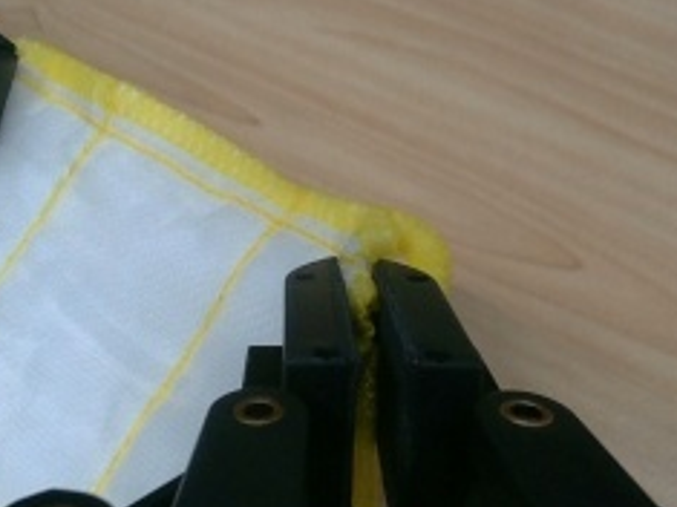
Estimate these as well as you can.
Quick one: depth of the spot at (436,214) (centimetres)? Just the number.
17.2

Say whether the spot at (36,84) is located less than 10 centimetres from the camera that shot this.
No

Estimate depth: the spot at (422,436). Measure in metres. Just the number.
0.075

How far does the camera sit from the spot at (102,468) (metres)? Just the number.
0.110

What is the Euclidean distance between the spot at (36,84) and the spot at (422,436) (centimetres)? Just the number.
12.1

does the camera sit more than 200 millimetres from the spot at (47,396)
No

